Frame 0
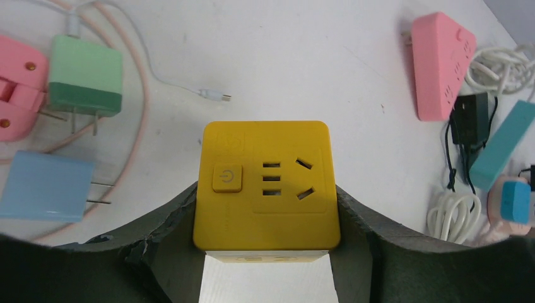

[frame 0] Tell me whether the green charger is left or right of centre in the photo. Left
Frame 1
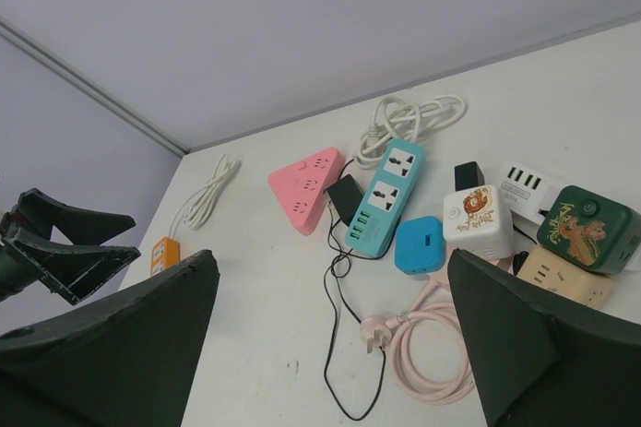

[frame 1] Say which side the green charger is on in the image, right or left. Right
